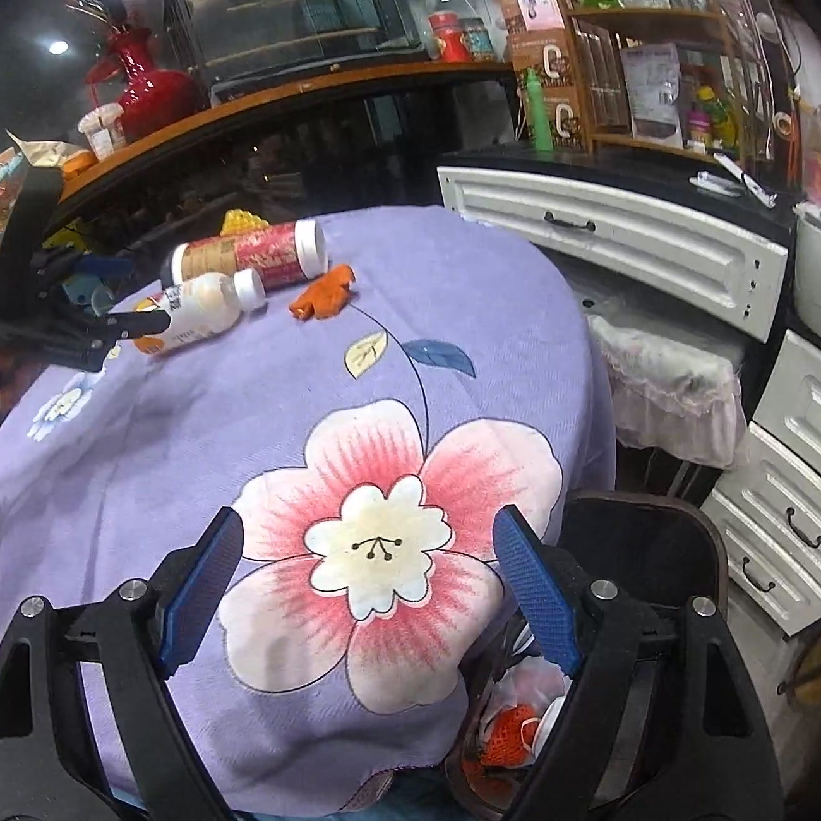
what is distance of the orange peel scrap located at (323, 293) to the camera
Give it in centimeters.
About 32.0 cm from the camera.
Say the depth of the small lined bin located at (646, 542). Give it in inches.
Approximately 12.0 in.
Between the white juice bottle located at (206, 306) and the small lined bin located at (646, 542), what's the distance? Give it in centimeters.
I'd say 49.1 cm.
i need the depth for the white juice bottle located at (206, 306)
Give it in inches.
I'd say 12.9 in.
